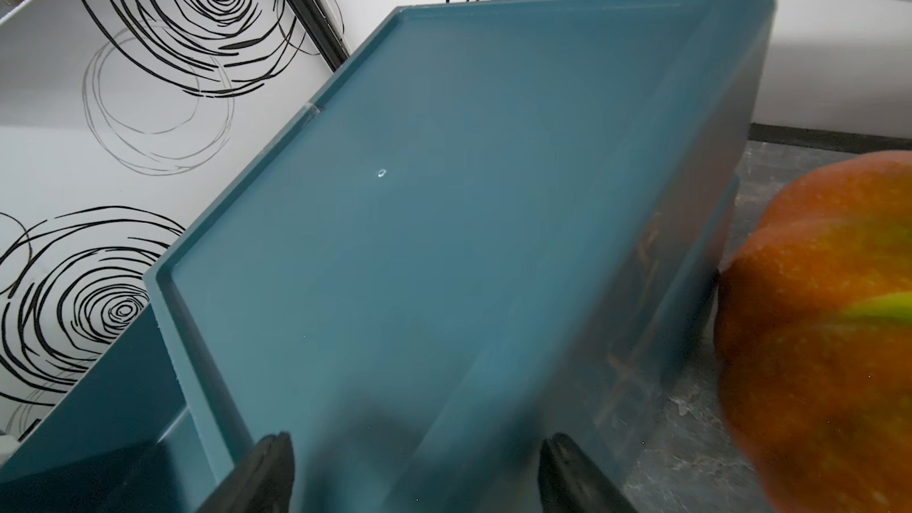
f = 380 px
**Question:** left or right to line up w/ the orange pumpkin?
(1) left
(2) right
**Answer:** (2)

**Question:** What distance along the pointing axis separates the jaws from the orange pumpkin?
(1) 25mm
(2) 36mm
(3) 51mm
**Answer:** (3)

